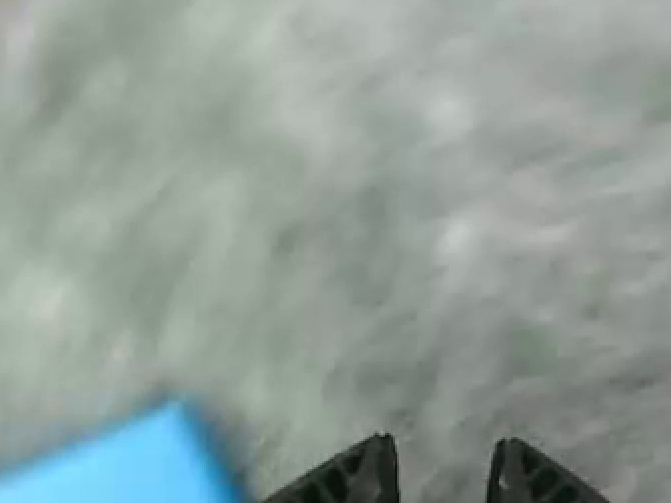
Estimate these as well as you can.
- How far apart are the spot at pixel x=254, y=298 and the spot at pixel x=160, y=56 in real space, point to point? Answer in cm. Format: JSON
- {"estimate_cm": 3.3}
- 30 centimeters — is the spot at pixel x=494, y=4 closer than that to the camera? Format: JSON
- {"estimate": true}
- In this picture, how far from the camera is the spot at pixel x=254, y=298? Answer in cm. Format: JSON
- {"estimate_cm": 12.5}
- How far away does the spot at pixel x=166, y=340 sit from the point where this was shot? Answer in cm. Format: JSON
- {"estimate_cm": 12.5}
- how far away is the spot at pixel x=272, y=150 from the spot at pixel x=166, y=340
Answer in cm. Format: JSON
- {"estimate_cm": 2.9}
